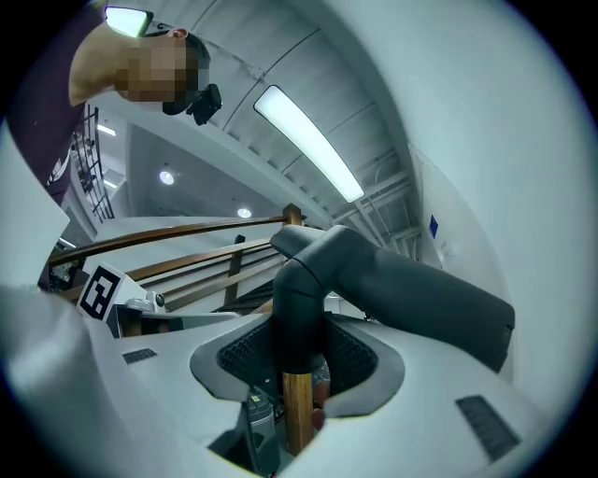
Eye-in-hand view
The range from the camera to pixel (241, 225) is one hundred two centimetres.
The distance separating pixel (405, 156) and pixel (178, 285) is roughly two hundred ninety-seven centimetres.
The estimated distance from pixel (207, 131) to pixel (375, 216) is two hundred thirty-two centimetres.
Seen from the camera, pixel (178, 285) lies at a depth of one hundred fifty-one centimetres.
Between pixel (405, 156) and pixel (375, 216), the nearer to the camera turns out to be pixel (405, 156).
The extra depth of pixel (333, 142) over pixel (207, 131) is twenty-nine centimetres.
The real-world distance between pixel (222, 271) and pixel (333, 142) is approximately two hundred twenty-nine centimetres.
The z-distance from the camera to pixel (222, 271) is two hundred eight centimetres.
